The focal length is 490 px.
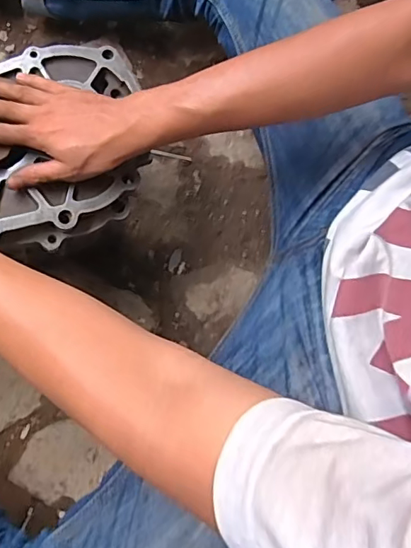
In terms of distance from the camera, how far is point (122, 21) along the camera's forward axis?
704mm

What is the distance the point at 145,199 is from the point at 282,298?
0.962 feet

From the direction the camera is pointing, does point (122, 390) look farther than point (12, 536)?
No

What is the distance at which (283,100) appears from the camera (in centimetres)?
38.5

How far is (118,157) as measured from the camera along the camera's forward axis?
41.7 centimetres

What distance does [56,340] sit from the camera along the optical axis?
1.031 feet

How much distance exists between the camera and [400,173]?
42.7 cm

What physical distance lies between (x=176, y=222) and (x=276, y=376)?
31.5 centimetres

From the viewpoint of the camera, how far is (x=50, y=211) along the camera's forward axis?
1.438 feet

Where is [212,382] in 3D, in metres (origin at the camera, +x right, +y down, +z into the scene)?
(0.000, 0.054, 0.304)

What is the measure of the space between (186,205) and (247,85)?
13.81 inches

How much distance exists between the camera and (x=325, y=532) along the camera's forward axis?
0.235 metres

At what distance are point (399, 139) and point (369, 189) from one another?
96 millimetres

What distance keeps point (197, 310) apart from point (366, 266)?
1.080ft

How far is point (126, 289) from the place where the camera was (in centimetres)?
68.6

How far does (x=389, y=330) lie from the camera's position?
15.63 inches

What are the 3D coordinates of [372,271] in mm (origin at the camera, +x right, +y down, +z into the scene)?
(117, -10, 400)

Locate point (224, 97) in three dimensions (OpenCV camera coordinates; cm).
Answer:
(1.6, -14.3, 38.4)

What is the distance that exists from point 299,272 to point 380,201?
0.103 m
